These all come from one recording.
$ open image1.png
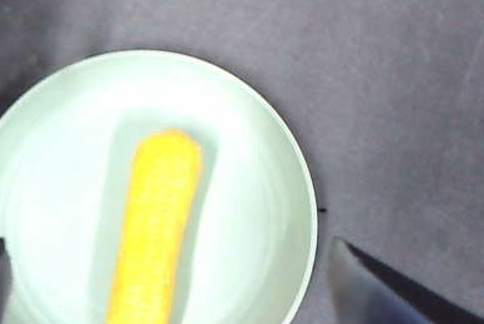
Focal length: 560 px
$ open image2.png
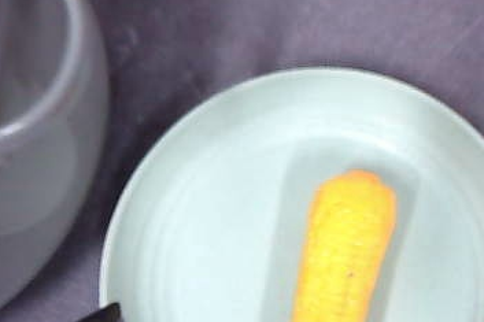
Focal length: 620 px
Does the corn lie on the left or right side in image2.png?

right

